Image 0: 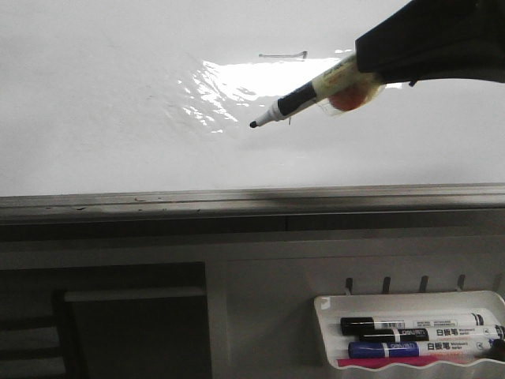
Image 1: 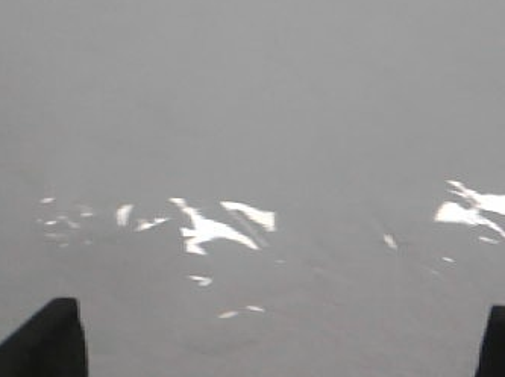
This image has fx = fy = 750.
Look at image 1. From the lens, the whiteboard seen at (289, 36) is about 0.236 metres away.
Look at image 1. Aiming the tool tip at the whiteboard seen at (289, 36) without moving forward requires 0.003 metres to the right and 0.020 metres up.
